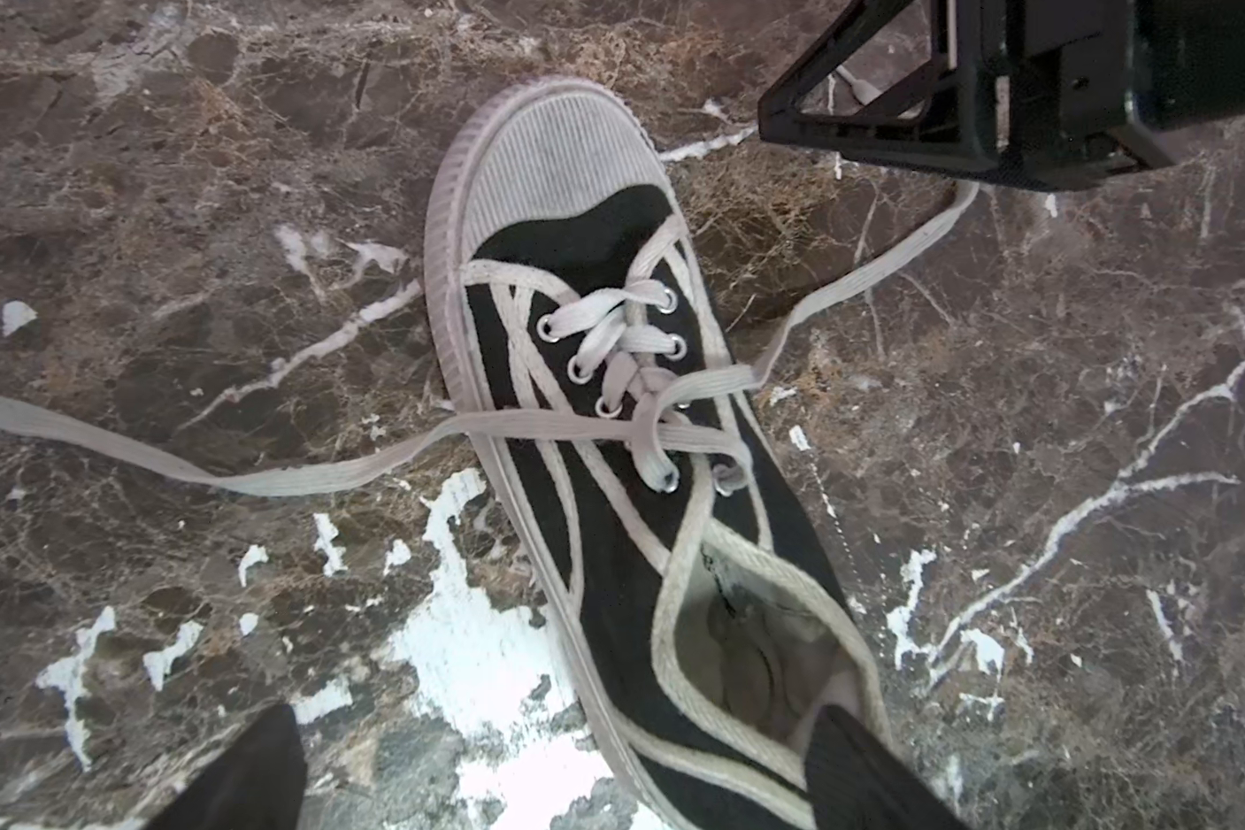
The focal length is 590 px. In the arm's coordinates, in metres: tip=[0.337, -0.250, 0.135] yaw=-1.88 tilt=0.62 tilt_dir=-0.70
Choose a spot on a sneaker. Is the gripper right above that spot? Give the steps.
Sneaker: at (551, 265)
Going straight down, the gripper lands at: (449, 587)
Gap right in the image: about 0.027 m
Gap up in the image: about 0.102 m
Image right, in the arm's axes = (cos(yaw), sin(yaw)) = (cos(-1.88), sin(-1.88)) = (-0.304, -0.953)
Image up, in the arm's axes = (-sin(yaw), cos(yaw)) = (0.953, -0.304)
Move = gap right * image right + gap up * image up = 0.027 * (-0.304, -0.953) + 0.102 * (0.953, -0.304) = (0.089, -0.057) m
Target = tip + move = (0.337, -0.250) + (0.089, -0.057) = (0.426, -0.307) m
Length of the move = sqrt(0.089^2 + (-0.057)^2) = 0.106 m
Lined up (within 0.02 m)? 0.106 >= 0.02, so no
